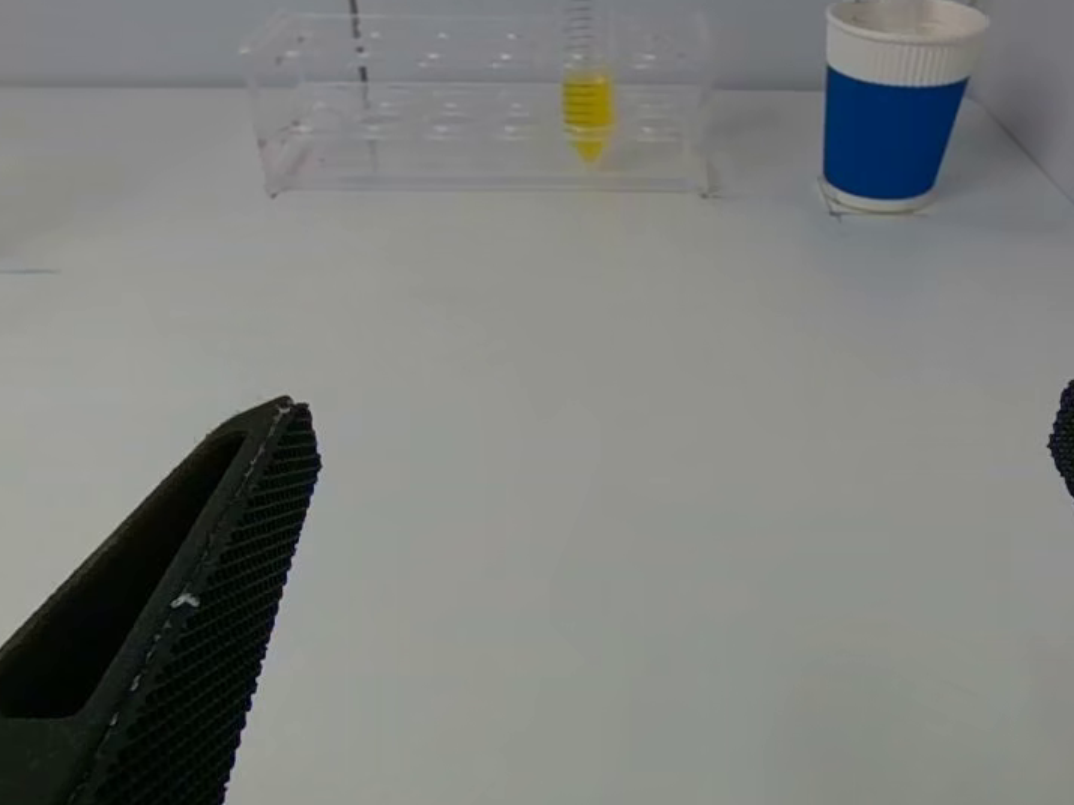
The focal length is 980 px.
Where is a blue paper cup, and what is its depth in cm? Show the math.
Pixel: (906, 39)
Edge pixels: (824, 102), (957, 106)
Span in pixels = √((957 − 824)² + (106 − 102)²) = 133 px
True span ≈ 6.2 cm
Depth = focal length × true span / span in pixels = 980 × 6.2 / 133 = 45.7 cm
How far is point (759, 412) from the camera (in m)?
0.366
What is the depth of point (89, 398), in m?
0.370
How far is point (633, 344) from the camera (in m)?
0.404
